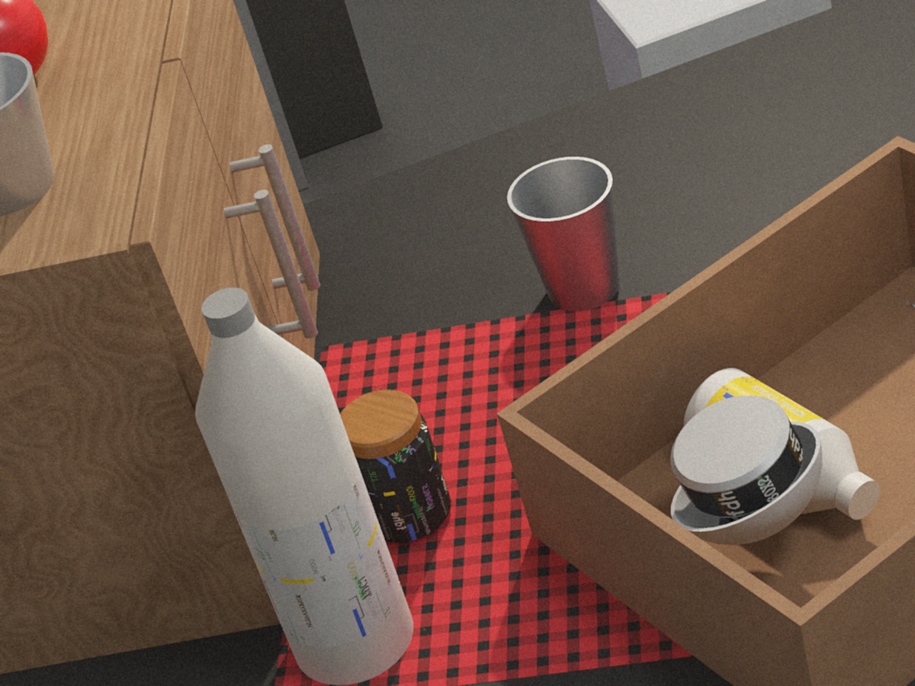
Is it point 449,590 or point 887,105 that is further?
point 887,105

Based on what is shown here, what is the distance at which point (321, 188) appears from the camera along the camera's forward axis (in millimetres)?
3457

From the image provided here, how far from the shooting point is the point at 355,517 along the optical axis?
1.353 m

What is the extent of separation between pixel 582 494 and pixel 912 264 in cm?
40.8

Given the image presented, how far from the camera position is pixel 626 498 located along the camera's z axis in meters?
1.329

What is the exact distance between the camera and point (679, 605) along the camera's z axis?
1345mm

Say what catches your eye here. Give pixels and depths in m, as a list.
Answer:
- jar (397, 464): 1.467 m
- cup (573, 240): 1.627 m

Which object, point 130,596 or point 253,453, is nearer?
point 253,453

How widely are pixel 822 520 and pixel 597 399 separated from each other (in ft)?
0.591

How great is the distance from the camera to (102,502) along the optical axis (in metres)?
1.407

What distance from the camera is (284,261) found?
1517 millimetres

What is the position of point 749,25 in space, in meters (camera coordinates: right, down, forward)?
(0.413, -0.448, 2.882)

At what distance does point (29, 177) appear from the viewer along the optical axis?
4.361 feet

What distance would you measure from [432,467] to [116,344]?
0.926 feet

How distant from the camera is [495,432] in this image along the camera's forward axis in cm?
159.3

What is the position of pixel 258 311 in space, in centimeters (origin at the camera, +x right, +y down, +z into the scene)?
(-15.0, -2.4, 153.9)

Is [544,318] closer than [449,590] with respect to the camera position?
No

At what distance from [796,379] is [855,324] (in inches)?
2.92
